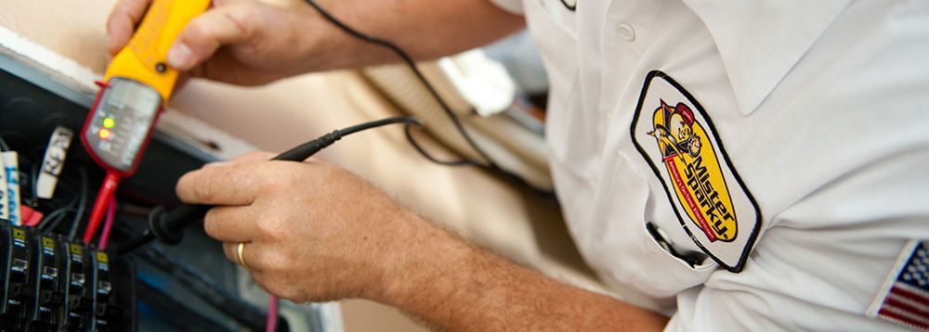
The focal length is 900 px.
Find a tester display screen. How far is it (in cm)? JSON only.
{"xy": [122, 122], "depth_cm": 53.2}
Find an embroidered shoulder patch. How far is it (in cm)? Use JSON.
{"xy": [696, 171], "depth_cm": 50.1}
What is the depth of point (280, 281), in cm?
52.2
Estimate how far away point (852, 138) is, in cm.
43.3
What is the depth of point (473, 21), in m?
0.72
